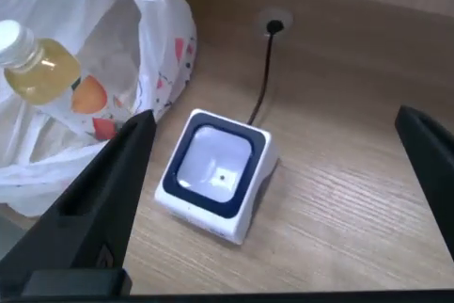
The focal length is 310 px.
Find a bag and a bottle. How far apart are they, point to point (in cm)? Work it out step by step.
Bag: pixel (148, 41), depth ≈ 35.4 cm
Bottle: pixel (77, 108), depth ≈ 32.7 cm
Gap across the image ≈ 10.4 cm
Depth gap = 35.4 - 32.7 = 2.7 cm
Distance = √(gap across the image² + depth gap²) = √(10.4² + 2.7²) = 10.7 cm
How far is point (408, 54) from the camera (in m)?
0.407
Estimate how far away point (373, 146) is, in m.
0.353
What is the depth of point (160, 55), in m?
0.360
